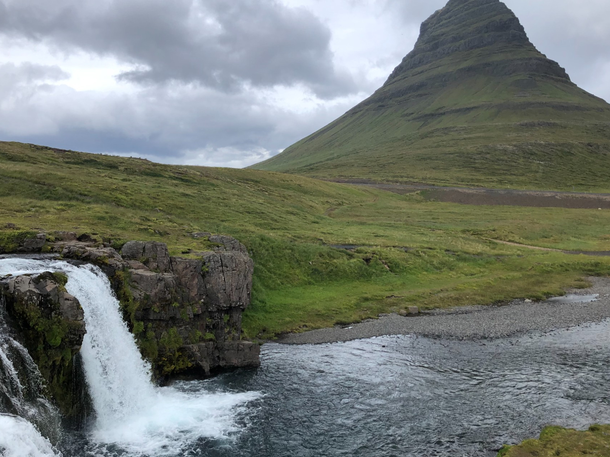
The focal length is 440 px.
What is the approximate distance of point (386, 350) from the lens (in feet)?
132

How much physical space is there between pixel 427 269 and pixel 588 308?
2111 cm

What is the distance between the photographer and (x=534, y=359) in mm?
37176

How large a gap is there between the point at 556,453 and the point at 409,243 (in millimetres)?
54858

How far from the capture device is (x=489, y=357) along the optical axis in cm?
3793

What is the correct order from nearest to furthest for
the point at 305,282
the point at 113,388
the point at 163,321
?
the point at 113,388, the point at 163,321, the point at 305,282

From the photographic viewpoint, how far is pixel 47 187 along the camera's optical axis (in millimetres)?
65683

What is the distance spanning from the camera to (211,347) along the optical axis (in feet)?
120

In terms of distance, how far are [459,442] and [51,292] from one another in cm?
2444

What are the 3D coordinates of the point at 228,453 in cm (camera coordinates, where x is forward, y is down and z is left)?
(2448, 1242, 420)

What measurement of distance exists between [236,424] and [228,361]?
9.44 m

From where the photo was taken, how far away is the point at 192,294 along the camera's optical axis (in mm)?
36815

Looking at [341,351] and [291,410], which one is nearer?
[291,410]

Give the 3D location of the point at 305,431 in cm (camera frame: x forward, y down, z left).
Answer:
(2662, 1220, -4)

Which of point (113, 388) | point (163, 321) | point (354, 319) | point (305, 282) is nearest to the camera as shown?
point (113, 388)

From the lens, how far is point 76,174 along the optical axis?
79.3m

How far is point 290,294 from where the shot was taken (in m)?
54.3

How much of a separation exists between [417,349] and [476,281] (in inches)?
1007

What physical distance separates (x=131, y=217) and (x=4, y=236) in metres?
23.0

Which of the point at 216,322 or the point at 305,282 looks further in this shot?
the point at 305,282

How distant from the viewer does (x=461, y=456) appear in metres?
23.6

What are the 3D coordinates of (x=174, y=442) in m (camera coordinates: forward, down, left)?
(25.38, 12.22, 7.47)
